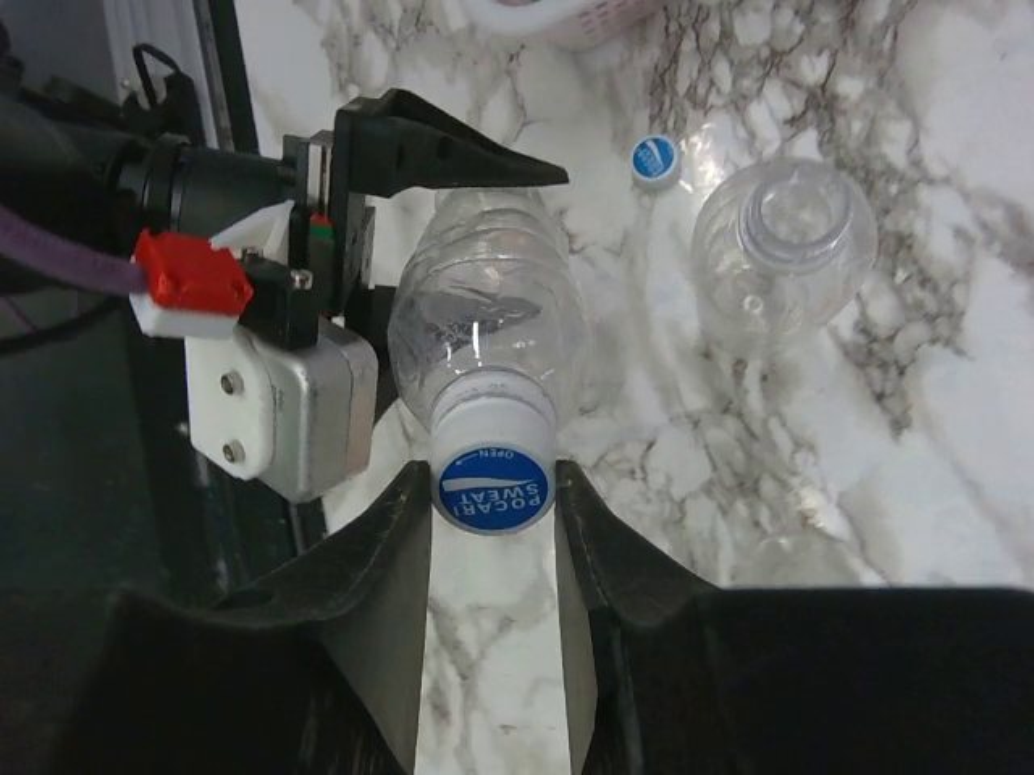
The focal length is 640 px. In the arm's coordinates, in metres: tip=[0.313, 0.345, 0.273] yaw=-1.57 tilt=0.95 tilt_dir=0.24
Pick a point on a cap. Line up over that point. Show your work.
Cap: at (493, 427)
Going straight down, the gripper lands at: (495, 474)
Gap right in the image ≈ 0.007 m
Gap up in the image ≈ 0.011 m
Image right, in the arm's axes = (cos(yaw), sin(yaw)) = (cos(-1.57), sin(-1.57)) = (0.001, -1.000)
Image up, in the arm's axes = (-sin(yaw), cos(yaw)) = (1.000, 0.001)
Move = gap right × image right + gap up × image up = 0.007 × (0.001, -1.000) + 0.011 × (1.000, 0.001) = (0.011, -0.007) m
Target = tip + move = (0.313, 0.345) + (0.011, -0.007) = (0.324, 0.338) m
Length of the move = √(0.011² + (-0.007)²) = 0.013 m
Lined up to begin with (within 0.02 m)? 0.013 < 0.02, so yes
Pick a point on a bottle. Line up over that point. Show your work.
Bottle: at (487, 326)
Going straight down, the gripper lands at: (495, 474)
Gap right in the image ≈ -0.004 m
Gap up in the image ≈ 0.036 m
Image right, in the arm's axes = (cos(yaw), sin(yaw)) = (cos(-1.57), sin(-1.57)) = (0.001, -1.000)
Image up, in the arm's axes = (-sin(yaw), cos(yaw)) = (1.000, 0.001)
Move = gap right × image right + gap up × image up = -0.004 × (0.001, -1.000) + 0.036 × (1.000, 0.001) = (0.036, 0.004) m
Target = tip + move = (0.313, 0.345) + (0.036, 0.004) = (0.349, 0.349) m
Length of the move = √(0.036² + 0.004²) = 0.036 m
Lined up to begin with (within 0.02 m)? 0.036 ≥ 0.02, so no
